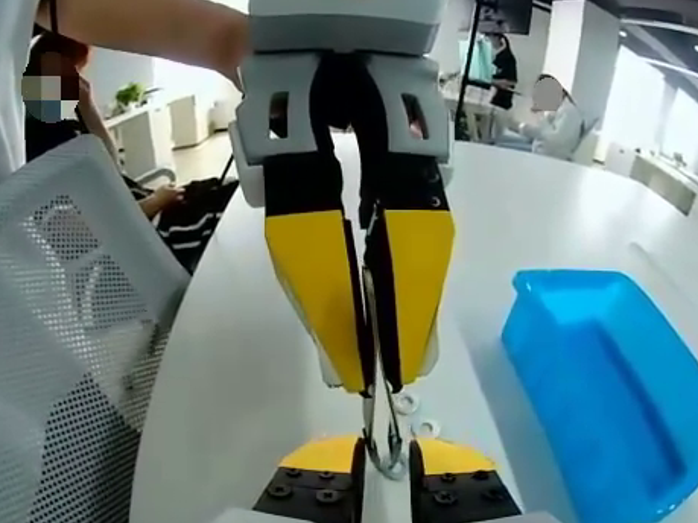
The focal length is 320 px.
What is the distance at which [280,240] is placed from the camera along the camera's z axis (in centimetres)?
8.1

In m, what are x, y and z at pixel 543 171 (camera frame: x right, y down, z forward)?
(0.416, -0.210, 0.592)

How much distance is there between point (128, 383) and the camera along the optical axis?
17.1cm

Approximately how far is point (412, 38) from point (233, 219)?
0.930ft

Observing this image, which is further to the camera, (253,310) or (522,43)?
(522,43)

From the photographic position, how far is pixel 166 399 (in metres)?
0.159

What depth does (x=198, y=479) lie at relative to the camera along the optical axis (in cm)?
12.1

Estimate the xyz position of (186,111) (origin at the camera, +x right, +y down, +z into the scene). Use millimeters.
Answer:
(-1978, -1812, 3202)

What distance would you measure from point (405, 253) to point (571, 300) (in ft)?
0.602

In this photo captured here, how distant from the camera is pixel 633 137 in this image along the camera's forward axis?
3126 mm

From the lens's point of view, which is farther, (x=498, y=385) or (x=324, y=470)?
(x=498, y=385)

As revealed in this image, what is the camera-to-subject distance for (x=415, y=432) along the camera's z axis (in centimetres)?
14.7

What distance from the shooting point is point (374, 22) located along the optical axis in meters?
0.099

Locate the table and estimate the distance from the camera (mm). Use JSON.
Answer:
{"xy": [250, 376], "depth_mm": 178}

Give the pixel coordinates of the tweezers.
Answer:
[394, 427]

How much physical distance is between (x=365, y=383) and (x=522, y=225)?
355 millimetres

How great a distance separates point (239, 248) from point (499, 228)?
282 millimetres

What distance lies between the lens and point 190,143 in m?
3.468

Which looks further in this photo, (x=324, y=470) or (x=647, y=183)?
(x=647, y=183)
